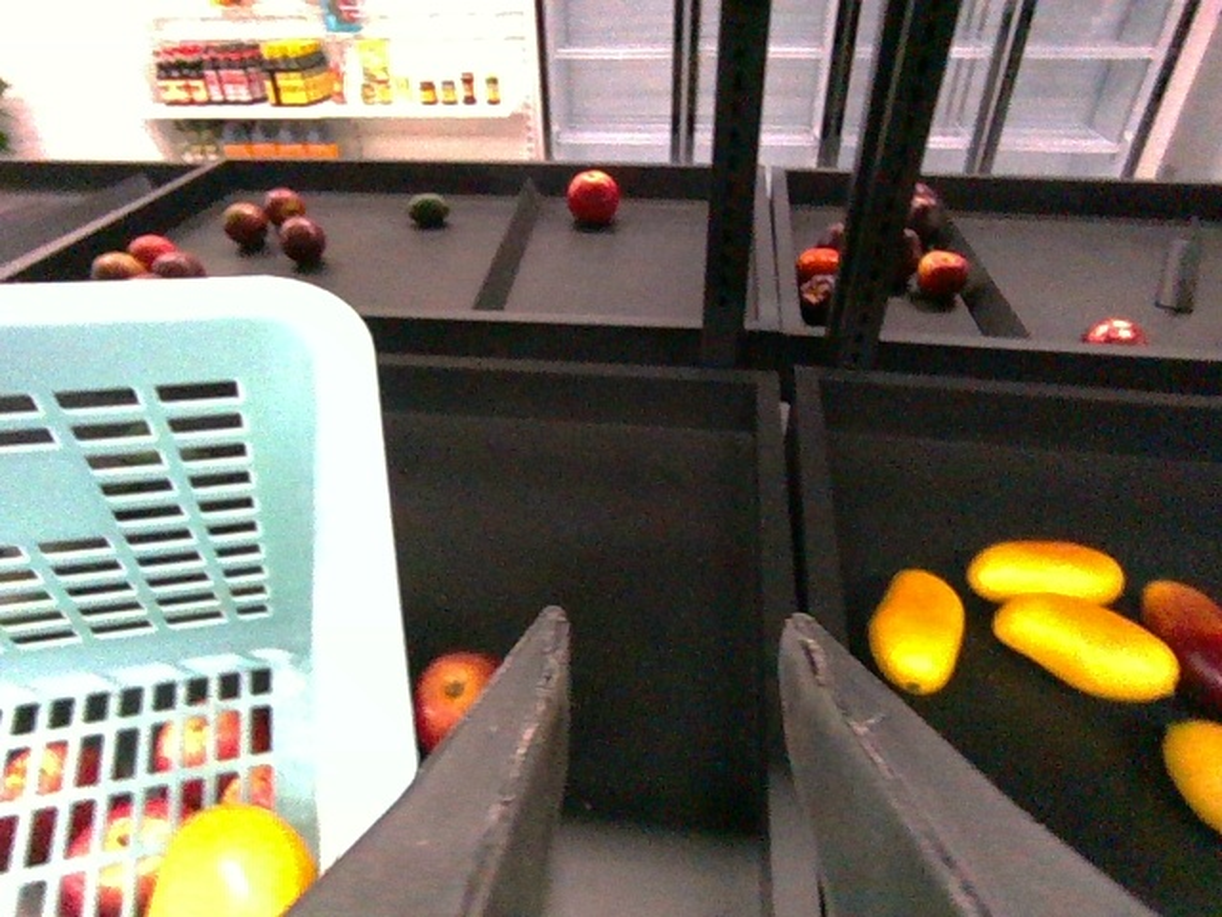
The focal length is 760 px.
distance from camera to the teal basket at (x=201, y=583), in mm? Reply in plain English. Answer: The teal basket at (x=201, y=583) sits 326 mm from the camera.
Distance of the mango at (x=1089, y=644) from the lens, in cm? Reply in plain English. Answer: The distance from the camera to the mango at (x=1089, y=644) is 56.4 cm.
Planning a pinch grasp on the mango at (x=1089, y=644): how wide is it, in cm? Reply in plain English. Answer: The physical width of the mango at (x=1089, y=644) comes out to 6.4 cm.
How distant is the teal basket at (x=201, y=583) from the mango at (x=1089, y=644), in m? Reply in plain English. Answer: The segment joining the mango at (x=1089, y=644) and the teal basket at (x=201, y=583) has a length of 0.591 m.
